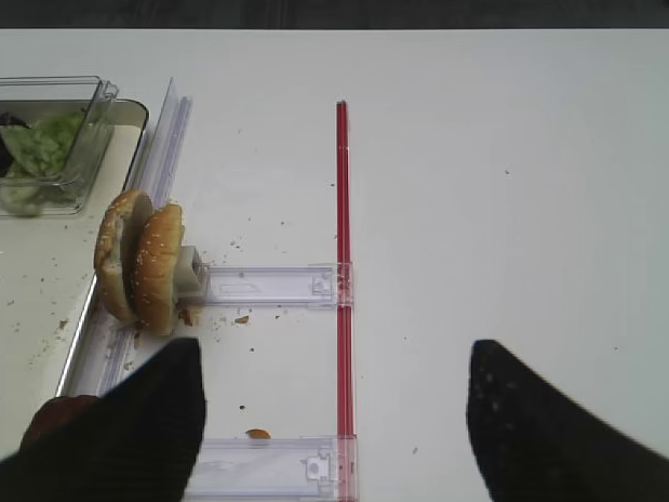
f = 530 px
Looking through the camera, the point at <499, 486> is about 4 in away.
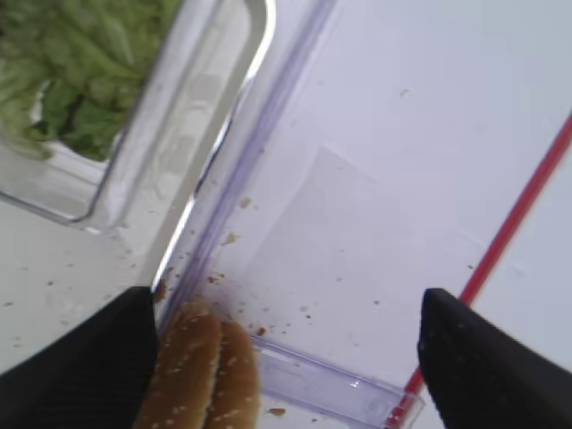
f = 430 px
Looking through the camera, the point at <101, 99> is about 8 in away.
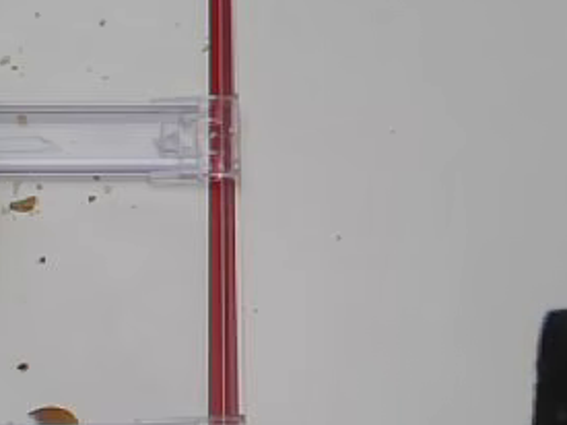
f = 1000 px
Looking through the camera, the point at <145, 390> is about 14 in away.
